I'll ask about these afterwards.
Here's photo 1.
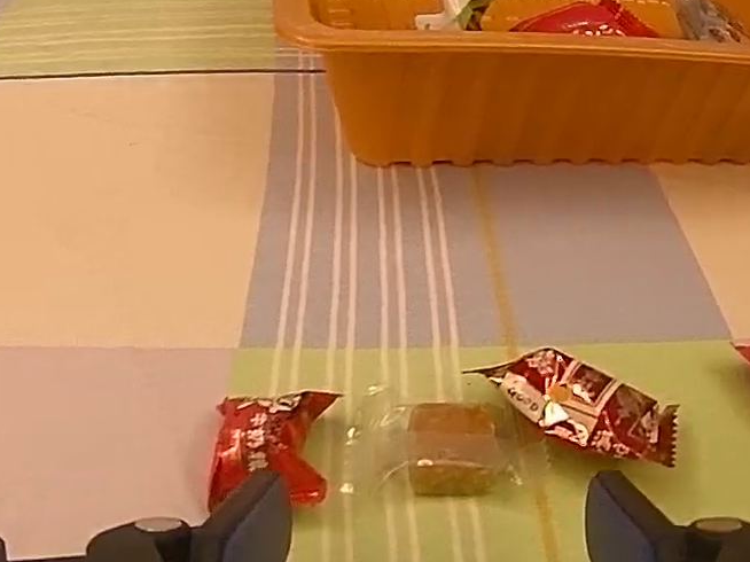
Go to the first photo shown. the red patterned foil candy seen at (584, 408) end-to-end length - 5.0 cm
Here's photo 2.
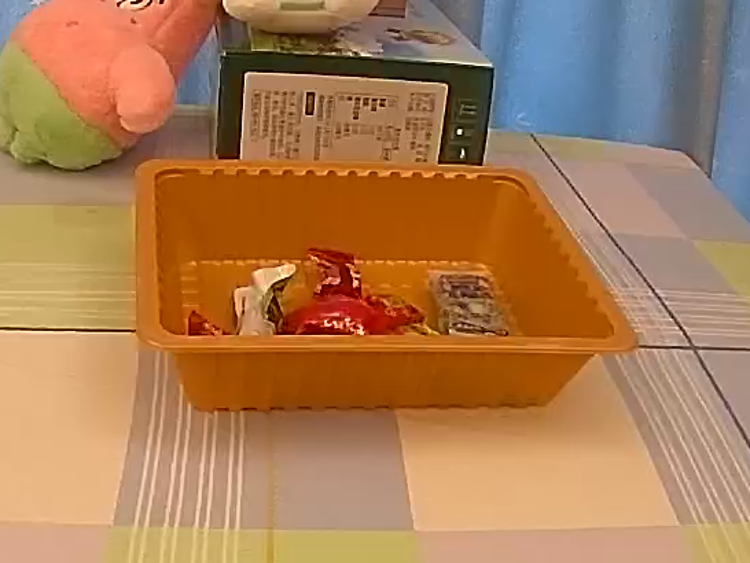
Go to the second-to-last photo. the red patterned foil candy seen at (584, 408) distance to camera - 20.2 cm
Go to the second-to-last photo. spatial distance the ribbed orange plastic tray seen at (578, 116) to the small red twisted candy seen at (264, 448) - 17.5 cm
